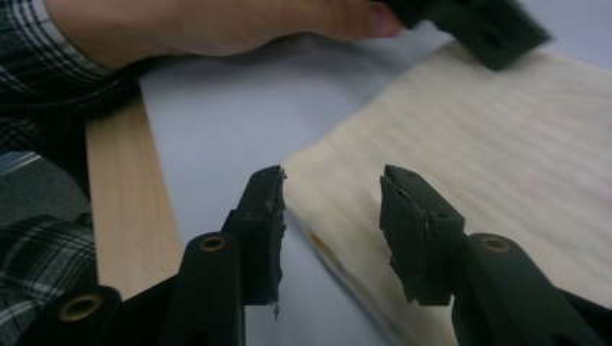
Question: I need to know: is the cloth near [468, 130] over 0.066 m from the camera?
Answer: yes

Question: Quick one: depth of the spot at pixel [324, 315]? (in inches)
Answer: 4.3 in

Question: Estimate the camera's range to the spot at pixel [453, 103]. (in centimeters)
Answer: 16.3 cm

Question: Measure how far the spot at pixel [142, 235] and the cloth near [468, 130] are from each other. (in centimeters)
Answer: 17.4 cm

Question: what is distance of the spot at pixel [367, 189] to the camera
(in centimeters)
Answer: 13.9 cm

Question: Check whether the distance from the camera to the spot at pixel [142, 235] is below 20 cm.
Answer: yes

